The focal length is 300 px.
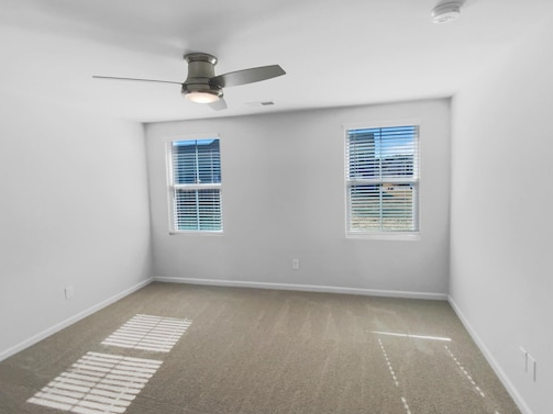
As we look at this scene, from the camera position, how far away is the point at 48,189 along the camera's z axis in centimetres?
307

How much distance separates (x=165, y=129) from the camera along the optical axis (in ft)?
14.2

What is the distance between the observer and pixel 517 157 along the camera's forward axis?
1.88 metres

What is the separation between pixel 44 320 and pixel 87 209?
122cm

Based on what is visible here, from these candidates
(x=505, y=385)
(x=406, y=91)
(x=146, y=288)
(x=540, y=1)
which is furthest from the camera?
(x=146, y=288)

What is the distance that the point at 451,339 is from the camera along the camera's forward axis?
2.64 metres

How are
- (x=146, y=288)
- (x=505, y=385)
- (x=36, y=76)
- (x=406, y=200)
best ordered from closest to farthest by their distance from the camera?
(x=505, y=385) → (x=36, y=76) → (x=406, y=200) → (x=146, y=288)

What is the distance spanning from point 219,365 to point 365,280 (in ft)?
6.81

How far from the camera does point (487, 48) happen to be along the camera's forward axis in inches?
79.2

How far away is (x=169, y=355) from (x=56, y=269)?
5.22ft

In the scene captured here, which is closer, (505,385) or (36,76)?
(505,385)

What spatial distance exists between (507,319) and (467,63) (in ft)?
6.34

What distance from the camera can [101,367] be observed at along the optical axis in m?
2.47

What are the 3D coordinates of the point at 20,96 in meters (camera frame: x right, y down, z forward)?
(-2.36, -1.02, 2.82)

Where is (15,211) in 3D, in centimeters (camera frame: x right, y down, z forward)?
(-238, 4, 278)

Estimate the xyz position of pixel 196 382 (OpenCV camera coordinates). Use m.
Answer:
(-0.60, 1.32, 2.22)

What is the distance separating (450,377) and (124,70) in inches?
133

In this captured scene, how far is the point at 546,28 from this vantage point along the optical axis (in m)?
1.57

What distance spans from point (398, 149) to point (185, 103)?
2.54m

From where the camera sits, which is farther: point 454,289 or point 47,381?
point 454,289

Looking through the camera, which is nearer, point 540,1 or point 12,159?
point 540,1

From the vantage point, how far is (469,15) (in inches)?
63.0

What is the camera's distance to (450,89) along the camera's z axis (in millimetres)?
2974
